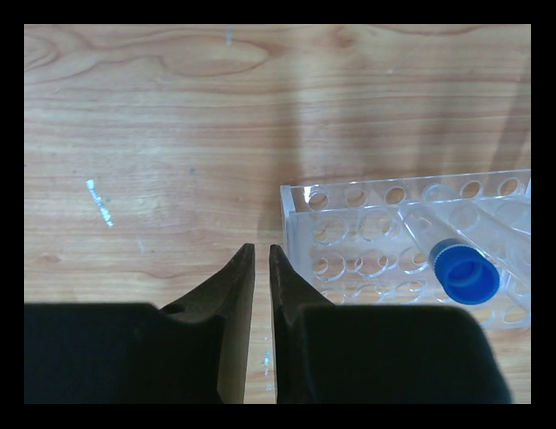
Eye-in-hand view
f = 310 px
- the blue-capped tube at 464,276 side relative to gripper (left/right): Right
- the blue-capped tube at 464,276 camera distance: 14.0cm
